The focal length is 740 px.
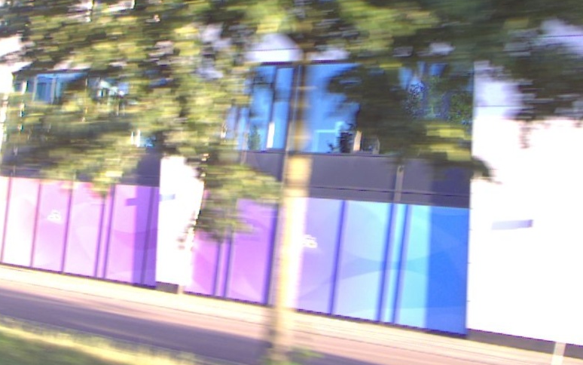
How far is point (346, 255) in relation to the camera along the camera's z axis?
20.5 metres

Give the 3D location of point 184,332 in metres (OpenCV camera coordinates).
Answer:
(-2.06, 2.76, 14.04)

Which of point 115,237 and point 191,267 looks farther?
point 115,237

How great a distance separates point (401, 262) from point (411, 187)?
1900mm

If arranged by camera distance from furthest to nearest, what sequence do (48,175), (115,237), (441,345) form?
(115,237) > (441,345) > (48,175)

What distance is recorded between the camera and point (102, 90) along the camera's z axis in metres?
7.47

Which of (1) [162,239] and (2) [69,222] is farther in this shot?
(2) [69,222]

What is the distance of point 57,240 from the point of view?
83.5ft

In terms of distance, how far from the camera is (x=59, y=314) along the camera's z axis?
566 inches

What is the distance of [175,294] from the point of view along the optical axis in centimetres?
2265

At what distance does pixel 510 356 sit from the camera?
1623cm

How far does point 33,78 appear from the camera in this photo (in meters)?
7.65

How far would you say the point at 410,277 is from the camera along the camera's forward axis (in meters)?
19.5

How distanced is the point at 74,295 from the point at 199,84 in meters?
14.4

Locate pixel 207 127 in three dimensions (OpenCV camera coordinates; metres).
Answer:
(-0.72, -0.44, 6.36)

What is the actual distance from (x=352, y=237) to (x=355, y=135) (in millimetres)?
14044

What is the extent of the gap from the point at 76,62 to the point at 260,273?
52.6 feet

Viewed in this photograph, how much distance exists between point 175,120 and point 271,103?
1.39 metres

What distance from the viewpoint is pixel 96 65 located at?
5.79 metres

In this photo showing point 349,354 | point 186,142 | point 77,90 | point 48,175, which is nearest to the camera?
point 48,175

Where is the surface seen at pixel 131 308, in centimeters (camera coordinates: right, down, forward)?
(-385, 288, 1743)

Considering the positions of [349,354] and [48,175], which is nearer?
[48,175]

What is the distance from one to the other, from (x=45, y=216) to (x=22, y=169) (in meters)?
21.3
